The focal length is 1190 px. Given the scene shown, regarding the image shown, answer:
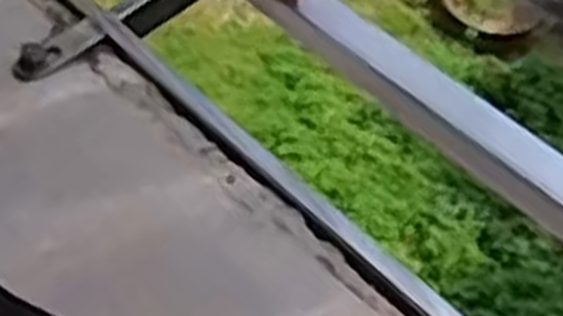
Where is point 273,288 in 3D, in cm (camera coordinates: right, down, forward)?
(-0.4, 5.7, 51.5)

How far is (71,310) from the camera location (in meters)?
0.515

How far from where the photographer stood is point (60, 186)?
57.2 centimetres

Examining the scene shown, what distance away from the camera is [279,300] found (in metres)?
0.511

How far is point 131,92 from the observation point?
2.011ft

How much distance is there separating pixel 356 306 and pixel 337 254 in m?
0.031

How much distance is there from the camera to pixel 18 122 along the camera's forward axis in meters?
0.603

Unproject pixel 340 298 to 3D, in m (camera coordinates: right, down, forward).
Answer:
(0.025, 0.061, 0.515)

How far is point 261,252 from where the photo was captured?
0.531m

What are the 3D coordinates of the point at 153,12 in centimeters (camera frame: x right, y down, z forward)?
(-7.1, -8.1, 66.1)

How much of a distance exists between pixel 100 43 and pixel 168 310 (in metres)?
0.189

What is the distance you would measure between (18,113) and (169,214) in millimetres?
113

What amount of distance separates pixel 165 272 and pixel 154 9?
0.192 metres

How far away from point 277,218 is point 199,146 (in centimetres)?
6.3

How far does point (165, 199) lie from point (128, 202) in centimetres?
1.9

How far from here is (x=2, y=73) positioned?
0.626 m

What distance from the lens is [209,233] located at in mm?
541

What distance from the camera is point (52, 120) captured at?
603mm
